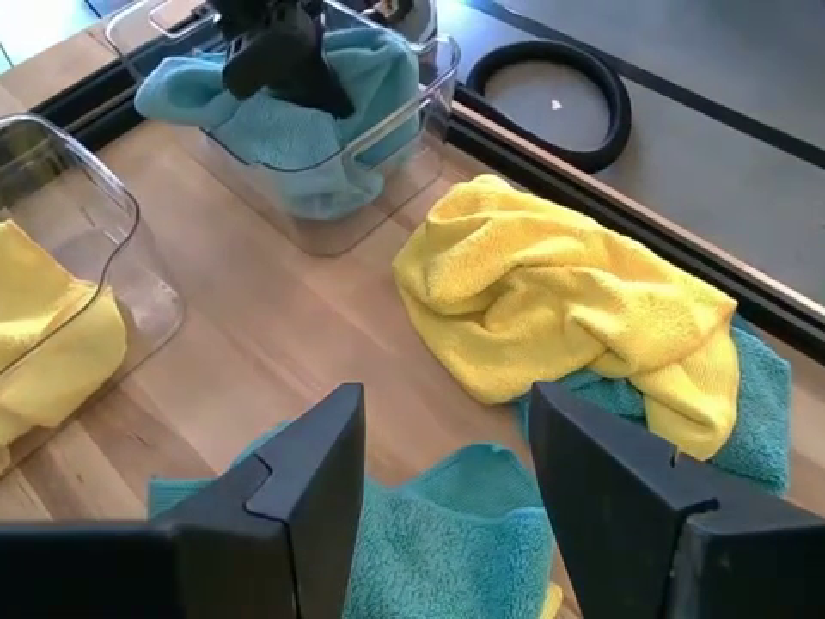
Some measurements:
1. Centring the yellow towel at [542, 298] horizontally in the frame: does it need to travel right or left?
left
2. If someone slid the yellow towel at [542, 298] over to the teal microfiber towel at [282, 136], would it travel up or down in the frame?
up
3. In the image, does the gripper appear to the left of the teal microfiber towel at [282, 136]? Write 1 for yes and 0 for no.
0
